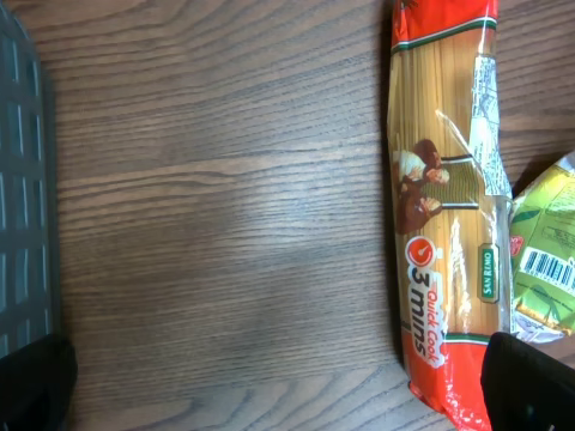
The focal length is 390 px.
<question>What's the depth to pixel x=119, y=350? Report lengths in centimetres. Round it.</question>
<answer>Somewhere near 26 centimetres.</answer>
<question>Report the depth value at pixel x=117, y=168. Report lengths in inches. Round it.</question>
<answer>I'd estimate 10 inches.</answer>
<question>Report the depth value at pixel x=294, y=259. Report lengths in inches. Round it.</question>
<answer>11 inches or so.</answer>
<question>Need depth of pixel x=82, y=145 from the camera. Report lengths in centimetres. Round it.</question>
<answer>Roughly 26 centimetres from the viewpoint.</answer>
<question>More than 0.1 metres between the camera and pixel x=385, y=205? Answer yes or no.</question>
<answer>Yes.</answer>
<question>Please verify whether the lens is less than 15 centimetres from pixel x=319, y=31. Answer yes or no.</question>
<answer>No.</answer>
